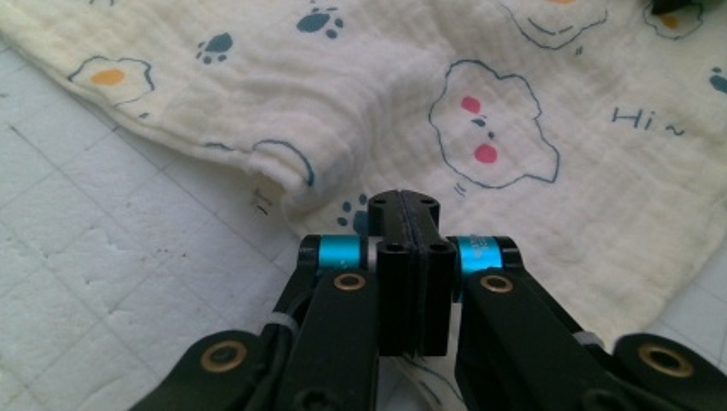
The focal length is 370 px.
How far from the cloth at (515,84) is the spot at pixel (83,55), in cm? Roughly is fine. I'd say 16 centimeters.
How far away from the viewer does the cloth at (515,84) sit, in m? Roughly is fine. Maybe 0.15 meters.
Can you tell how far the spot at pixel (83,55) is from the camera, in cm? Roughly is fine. 13 centimeters from the camera.
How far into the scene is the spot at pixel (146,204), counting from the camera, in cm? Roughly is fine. That's 11 centimeters.
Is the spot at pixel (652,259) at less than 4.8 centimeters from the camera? No.
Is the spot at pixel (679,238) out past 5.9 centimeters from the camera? Yes.
